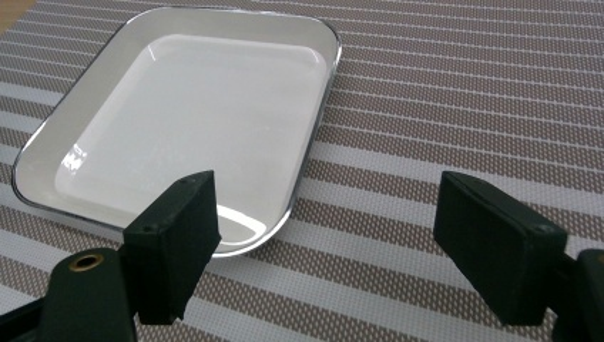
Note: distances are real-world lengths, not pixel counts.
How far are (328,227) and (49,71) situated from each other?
0.760 feet

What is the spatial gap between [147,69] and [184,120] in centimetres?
5.9

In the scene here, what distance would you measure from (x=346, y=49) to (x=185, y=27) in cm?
11.8

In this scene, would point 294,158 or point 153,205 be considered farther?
point 294,158

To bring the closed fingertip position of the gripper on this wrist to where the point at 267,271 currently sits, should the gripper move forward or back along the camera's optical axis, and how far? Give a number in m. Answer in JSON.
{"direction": "forward", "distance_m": 0.023}

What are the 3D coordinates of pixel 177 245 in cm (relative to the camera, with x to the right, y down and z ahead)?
(-2.8, 1.7, 7.0)

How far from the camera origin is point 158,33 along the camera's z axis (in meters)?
0.22

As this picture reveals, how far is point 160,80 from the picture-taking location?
0.20 meters

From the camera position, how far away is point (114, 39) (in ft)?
0.67

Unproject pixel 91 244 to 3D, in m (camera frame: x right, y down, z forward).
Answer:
(-0.103, 0.036, 0.152)

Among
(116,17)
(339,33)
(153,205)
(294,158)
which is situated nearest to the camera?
(153,205)

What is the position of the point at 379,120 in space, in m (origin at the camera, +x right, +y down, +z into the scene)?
(0.042, -0.028, 0.166)

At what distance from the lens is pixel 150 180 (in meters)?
0.17

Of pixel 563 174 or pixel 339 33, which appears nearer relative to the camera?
pixel 563 174

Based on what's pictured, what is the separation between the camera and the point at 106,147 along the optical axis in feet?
0.59

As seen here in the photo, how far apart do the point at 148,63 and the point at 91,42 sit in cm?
6.2

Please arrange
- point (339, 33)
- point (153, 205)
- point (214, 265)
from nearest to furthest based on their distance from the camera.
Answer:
point (153, 205), point (214, 265), point (339, 33)

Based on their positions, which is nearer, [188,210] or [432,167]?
[188,210]

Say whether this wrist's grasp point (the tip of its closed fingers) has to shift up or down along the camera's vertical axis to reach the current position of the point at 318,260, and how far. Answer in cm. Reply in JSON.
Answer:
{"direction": "down", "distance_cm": 3.0}

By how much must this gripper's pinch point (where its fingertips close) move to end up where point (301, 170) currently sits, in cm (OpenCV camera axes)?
(-0.9, -0.9, 3.3)

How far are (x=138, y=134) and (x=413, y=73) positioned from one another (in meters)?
0.17

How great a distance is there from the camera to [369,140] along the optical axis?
161mm

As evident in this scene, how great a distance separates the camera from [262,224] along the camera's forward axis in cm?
14.6

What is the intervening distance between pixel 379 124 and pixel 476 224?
0.316 ft

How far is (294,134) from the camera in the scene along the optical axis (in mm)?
168

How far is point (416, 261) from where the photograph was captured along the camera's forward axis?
13.0 centimetres

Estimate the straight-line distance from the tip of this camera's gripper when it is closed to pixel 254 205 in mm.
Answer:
51
